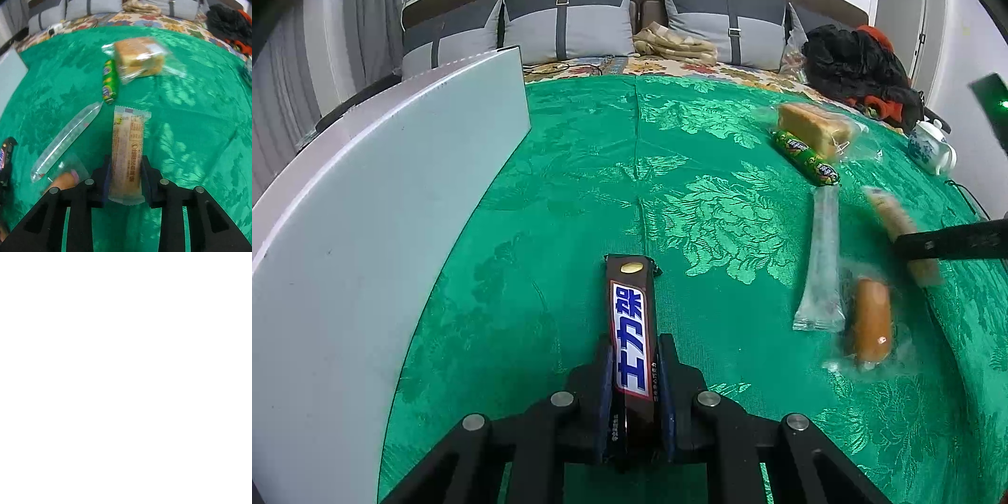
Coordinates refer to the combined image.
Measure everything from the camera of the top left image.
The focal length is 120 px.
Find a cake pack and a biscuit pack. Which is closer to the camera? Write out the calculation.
Cake pack: at (140, 57), depth ≈ 14.9 cm
Biscuit pack: at (127, 147), depth ≈ 11.4 cm
Compare the depths: 11.4 < 14.9
Answer: biscuit pack
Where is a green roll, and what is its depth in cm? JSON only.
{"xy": [109, 81], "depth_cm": 16.0}
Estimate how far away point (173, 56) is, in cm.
21.7
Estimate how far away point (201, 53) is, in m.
0.232
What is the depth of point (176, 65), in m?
0.203
